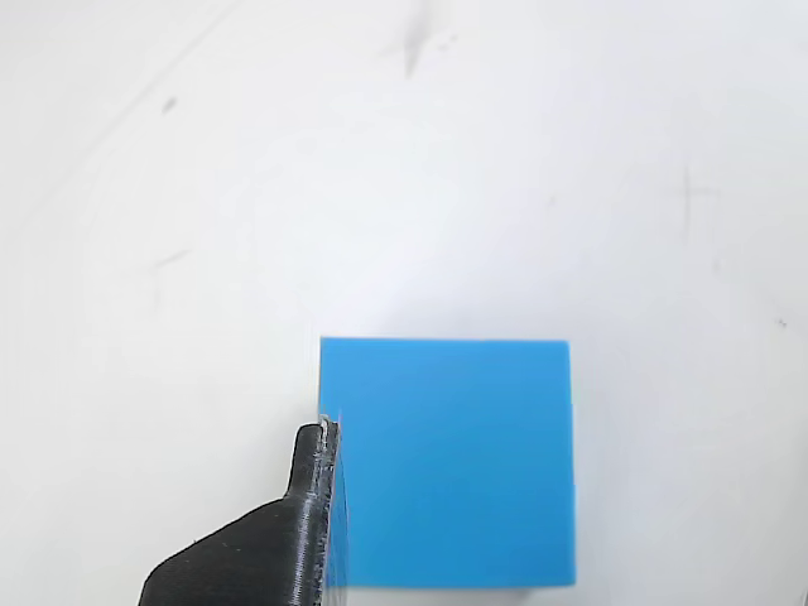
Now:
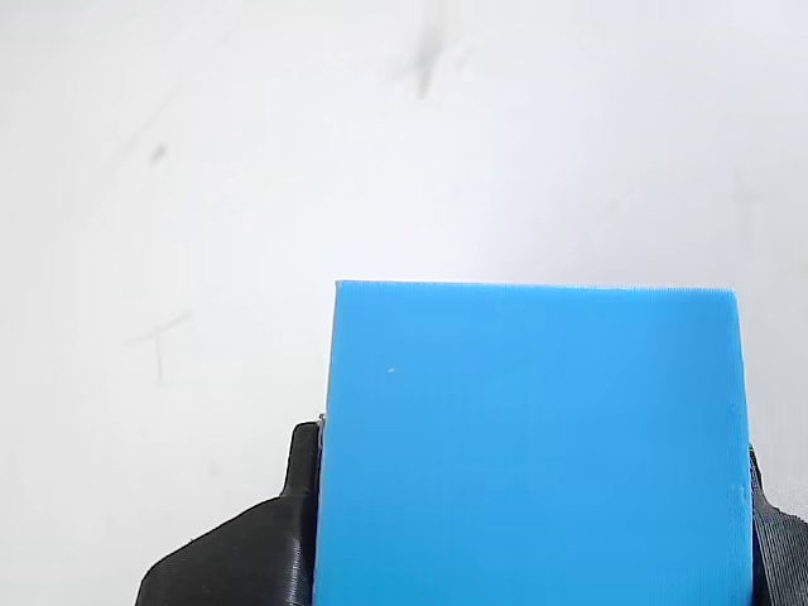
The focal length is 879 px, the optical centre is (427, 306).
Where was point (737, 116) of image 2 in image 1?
[711, 142]
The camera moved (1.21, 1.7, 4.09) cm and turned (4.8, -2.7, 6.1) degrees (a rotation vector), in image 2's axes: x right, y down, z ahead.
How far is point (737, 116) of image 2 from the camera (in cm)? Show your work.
Same point in image 1: (711, 142)
Lens distortion: too large to triangulate
Estimated depth ≈ 29.3 cm
